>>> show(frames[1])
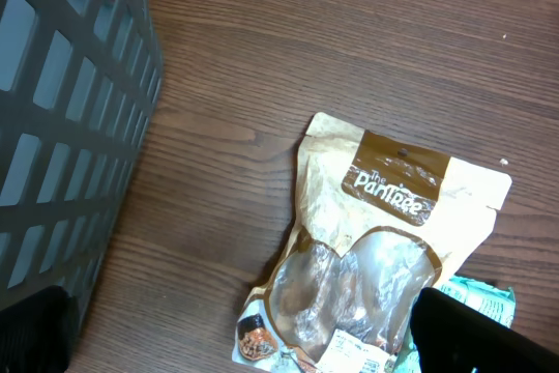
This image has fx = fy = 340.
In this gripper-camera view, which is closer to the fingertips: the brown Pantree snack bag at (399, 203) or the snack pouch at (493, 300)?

The brown Pantree snack bag

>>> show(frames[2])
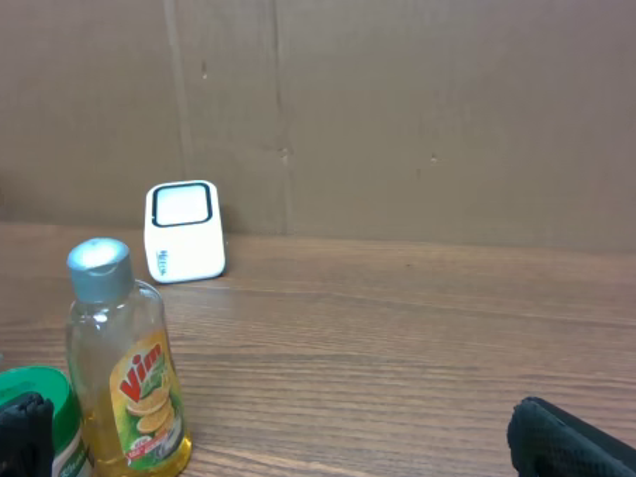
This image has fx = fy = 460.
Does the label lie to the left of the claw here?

Yes

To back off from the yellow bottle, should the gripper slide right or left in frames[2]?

Right

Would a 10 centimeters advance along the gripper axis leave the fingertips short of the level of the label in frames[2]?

Yes

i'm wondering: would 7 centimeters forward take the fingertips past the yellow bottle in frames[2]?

No

